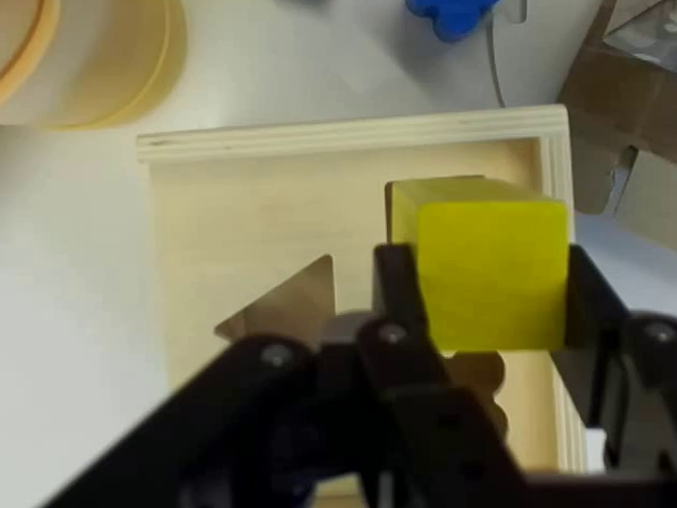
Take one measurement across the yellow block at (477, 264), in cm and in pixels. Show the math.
Actual size ≈ 2.9 cm
Endpoints: (417, 264), (567, 264)
Size in pixels = 567 − 417 = 150 px
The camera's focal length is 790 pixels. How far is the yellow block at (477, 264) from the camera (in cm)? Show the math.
Distance = focal length × actual size ÷ size in pixels = 790 × 2.9 ÷ 150 = 15.3 cm
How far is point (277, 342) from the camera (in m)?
0.121
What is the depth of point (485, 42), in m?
0.386
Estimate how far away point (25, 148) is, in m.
0.386
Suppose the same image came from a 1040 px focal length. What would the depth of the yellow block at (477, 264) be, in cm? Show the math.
Distance = focal length × actual size ÷ size in pixels = 1040 × 2.9 ÷ 150 = 20.1 cm
